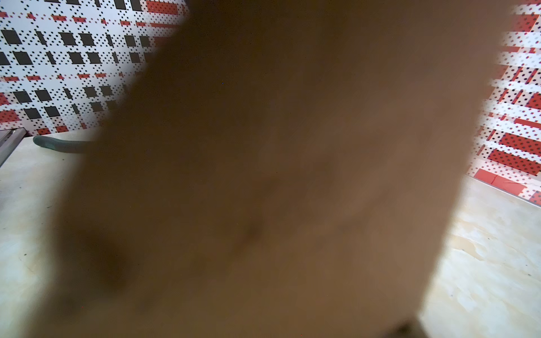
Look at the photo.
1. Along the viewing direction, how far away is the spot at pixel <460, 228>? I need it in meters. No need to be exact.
I'd say 0.26 meters.
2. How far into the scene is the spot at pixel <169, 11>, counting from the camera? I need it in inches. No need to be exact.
19 inches from the camera.
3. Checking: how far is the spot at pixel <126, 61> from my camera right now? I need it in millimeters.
It's roughly 469 millimeters from the lens.
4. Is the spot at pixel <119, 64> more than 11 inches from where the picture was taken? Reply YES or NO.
YES
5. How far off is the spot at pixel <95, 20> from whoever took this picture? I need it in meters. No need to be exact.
Roughly 0.41 meters from the viewpoint.
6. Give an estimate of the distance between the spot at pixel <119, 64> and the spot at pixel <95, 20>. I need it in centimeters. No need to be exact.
Approximately 8 centimeters.
